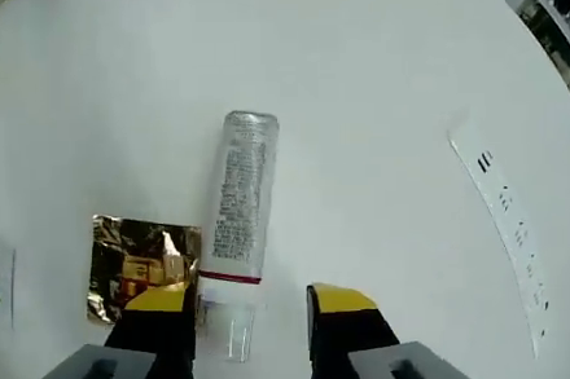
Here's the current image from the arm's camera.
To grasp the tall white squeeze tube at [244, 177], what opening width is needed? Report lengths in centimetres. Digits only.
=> 2.4
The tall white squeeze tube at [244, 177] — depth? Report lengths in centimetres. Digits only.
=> 11.5
